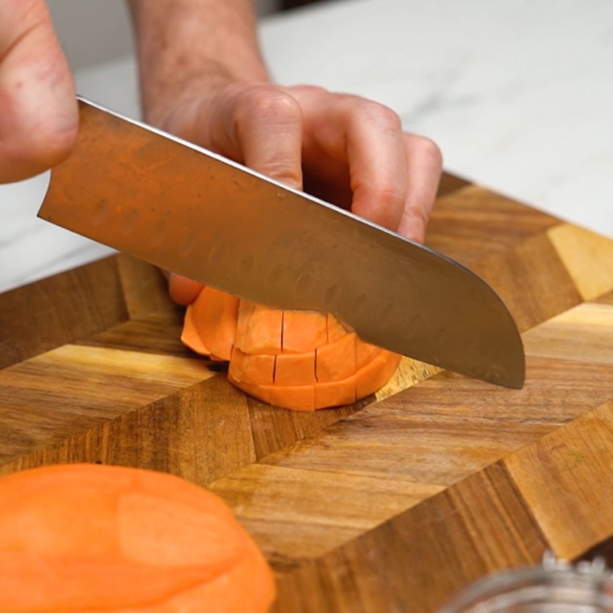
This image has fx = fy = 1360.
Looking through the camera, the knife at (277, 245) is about 466 millimetres away.
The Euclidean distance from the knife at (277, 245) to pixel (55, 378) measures 96 millimetres.
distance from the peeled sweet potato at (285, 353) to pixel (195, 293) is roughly 53 millimetres
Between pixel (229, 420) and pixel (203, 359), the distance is 35 millimetres.
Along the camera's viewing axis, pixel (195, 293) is 507 millimetres out.
